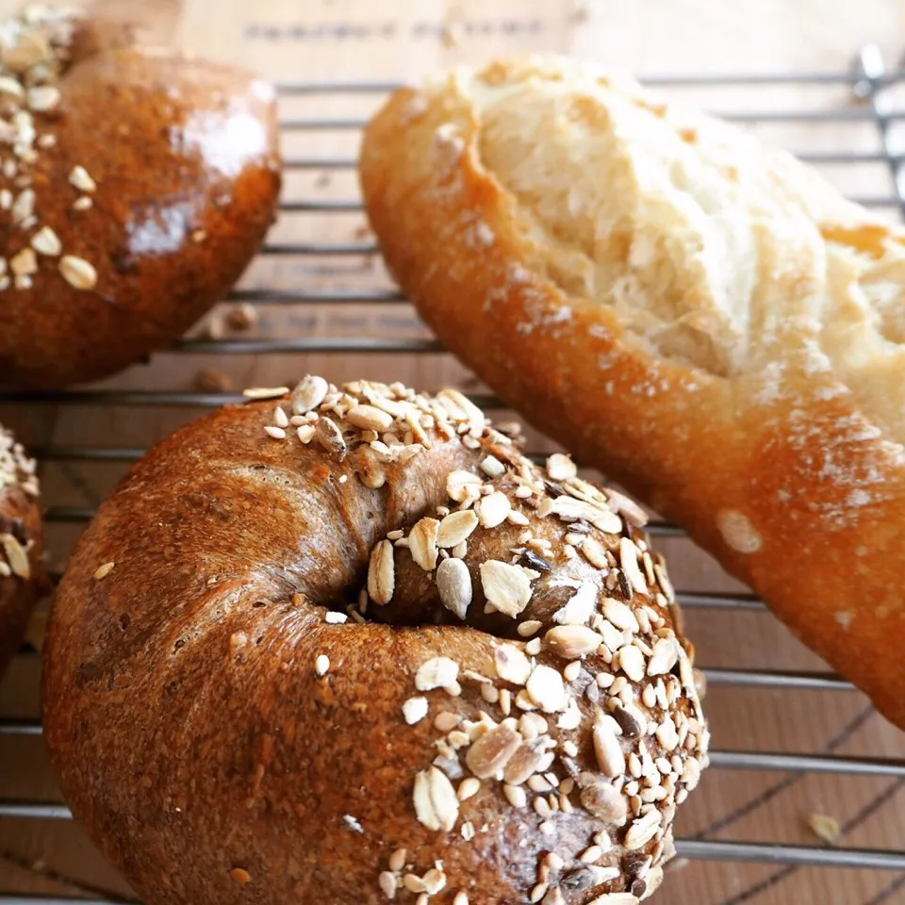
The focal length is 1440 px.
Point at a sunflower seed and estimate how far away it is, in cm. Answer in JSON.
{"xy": [586, 514], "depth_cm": 20.5}
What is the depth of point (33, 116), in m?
0.25
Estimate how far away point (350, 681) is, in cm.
18.4
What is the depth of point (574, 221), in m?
0.23
